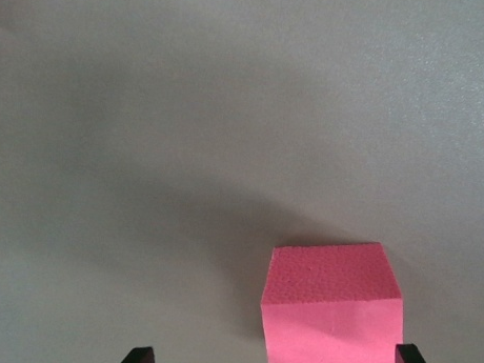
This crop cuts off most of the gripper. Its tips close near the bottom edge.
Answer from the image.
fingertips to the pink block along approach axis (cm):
0.9
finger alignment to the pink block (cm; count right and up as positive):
[+2.3, +1.5]
